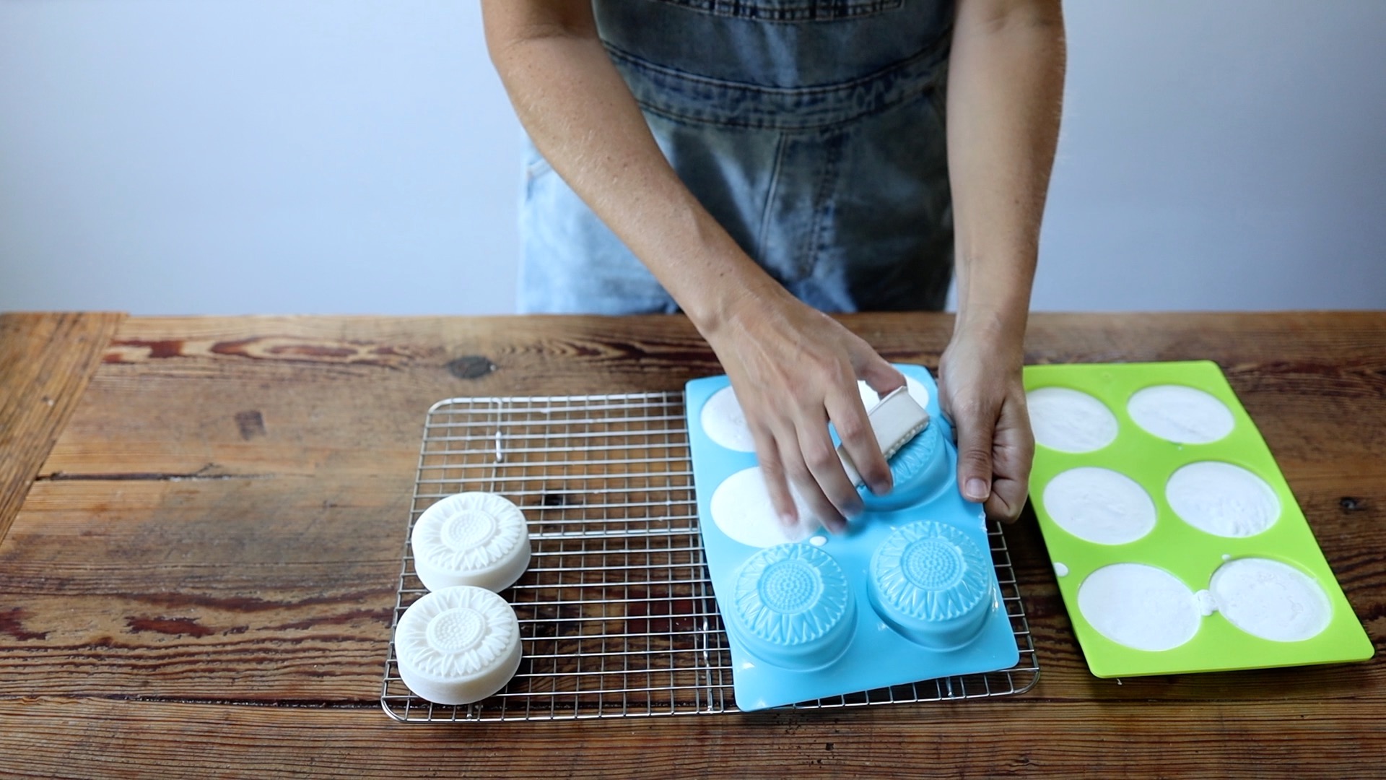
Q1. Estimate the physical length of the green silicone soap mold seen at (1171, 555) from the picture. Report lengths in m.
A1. about 0.252 m

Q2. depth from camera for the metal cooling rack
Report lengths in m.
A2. about 0.791 m

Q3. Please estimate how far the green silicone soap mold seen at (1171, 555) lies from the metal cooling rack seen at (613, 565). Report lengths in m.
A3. about 0.353 m

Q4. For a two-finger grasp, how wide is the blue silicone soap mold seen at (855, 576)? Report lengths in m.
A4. about 0.176 m

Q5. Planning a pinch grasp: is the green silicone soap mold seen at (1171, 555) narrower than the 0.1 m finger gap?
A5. no

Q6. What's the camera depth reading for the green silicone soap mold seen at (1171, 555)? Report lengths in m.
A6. about 0.783 m

